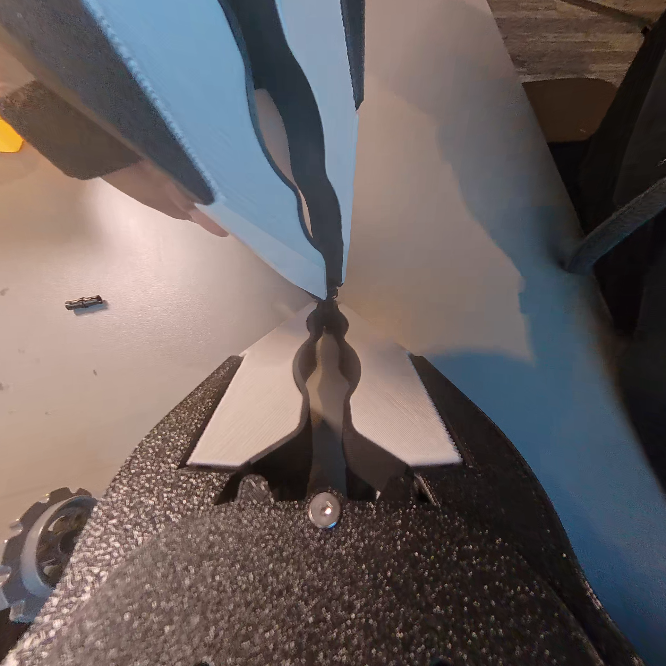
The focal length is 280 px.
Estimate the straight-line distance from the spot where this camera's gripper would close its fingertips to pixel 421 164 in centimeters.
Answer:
13.5

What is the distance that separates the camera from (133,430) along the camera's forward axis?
0.139 m

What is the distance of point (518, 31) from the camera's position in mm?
1415

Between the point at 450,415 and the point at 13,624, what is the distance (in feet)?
0.547

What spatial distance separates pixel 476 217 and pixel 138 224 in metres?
0.220

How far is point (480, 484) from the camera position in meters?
0.060

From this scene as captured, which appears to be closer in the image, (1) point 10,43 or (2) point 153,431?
(1) point 10,43

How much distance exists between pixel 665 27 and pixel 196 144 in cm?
26.4

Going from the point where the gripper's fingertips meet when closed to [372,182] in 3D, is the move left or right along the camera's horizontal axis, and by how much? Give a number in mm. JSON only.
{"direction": "right", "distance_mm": 27}

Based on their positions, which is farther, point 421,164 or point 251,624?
point 421,164

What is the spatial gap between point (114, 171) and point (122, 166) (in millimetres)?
10

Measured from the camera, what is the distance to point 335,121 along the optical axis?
89mm

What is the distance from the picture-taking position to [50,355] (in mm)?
146

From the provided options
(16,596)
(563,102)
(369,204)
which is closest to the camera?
(16,596)

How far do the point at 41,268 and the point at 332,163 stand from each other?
0.181m

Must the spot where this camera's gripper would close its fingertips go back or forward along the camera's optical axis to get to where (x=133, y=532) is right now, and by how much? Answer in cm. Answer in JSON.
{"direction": "back", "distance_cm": 10.0}

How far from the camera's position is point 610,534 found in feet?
0.452

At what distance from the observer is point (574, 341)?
0.551ft

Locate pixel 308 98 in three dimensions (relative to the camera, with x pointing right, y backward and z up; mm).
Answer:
(-7, -82, 69)

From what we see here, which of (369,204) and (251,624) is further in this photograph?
(369,204)

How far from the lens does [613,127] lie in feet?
0.596

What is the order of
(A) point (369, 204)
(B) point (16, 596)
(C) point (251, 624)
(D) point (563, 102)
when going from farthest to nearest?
(D) point (563, 102) > (A) point (369, 204) > (B) point (16, 596) > (C) point (251, 624)

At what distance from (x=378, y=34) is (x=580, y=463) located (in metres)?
0.353

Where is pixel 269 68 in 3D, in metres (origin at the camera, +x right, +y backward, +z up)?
(-0.018, -0.079, 0.075)

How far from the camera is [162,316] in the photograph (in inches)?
6.17

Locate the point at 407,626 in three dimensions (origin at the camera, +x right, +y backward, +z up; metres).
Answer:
(0.011, -0.040, -0.041)

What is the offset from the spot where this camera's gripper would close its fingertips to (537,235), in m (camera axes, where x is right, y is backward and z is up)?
(0.139, -0.037, 0.052)
